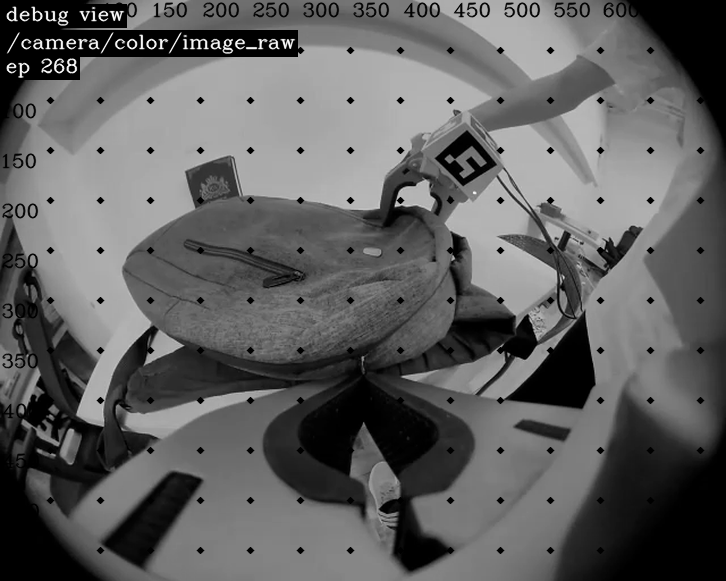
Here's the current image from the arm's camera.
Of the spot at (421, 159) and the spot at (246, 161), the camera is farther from the spot at (246, 161).
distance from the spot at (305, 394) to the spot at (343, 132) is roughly 68.4 cm
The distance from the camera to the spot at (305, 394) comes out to 7.4 cm.
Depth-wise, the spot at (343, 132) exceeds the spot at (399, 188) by 21.0 cm.
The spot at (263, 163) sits 42.2 cm from the camera.
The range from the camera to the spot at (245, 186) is 44.0 cm.
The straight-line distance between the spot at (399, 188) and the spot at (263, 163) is 47.8 cm.
